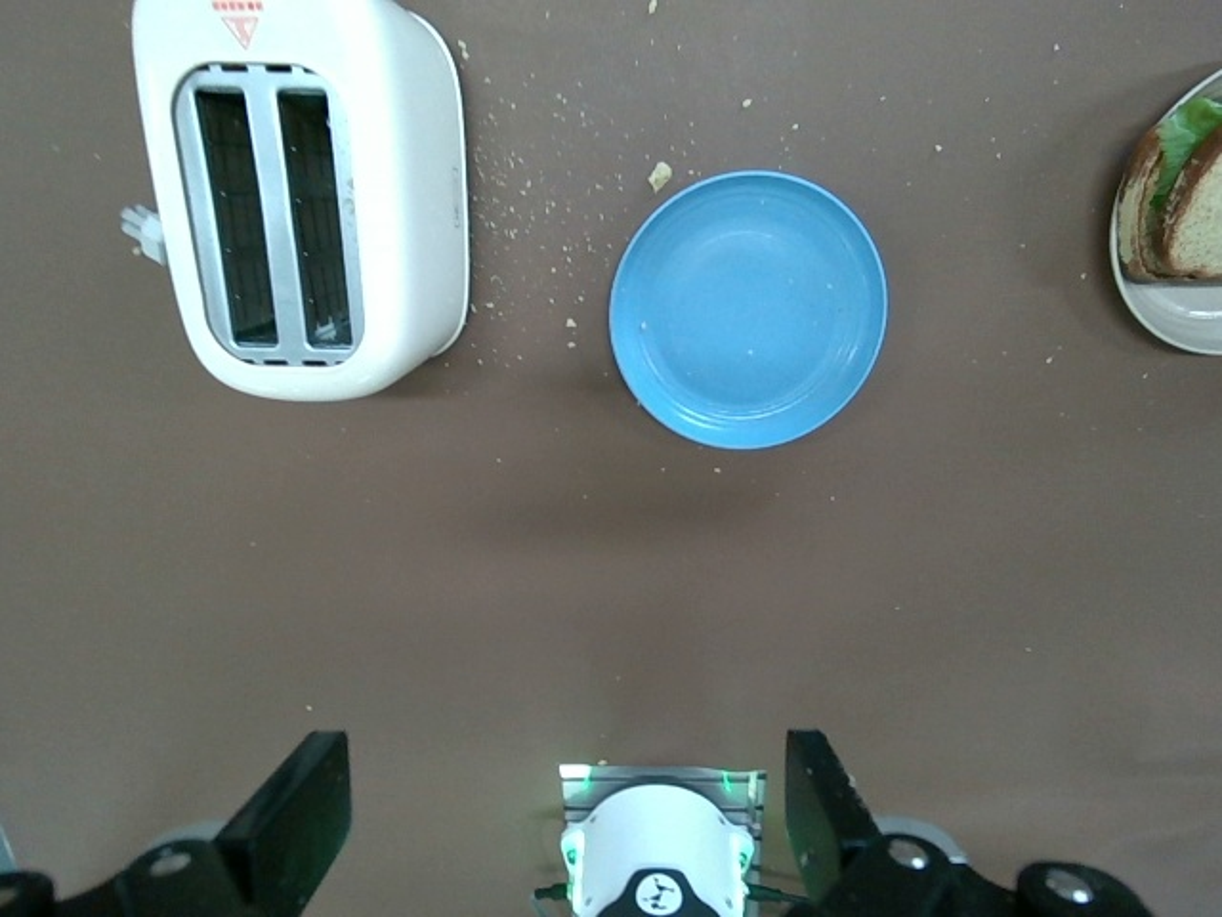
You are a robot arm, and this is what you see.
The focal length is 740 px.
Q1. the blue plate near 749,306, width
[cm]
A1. 19.9cm.

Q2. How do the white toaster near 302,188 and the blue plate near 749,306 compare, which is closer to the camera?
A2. The white toaster.

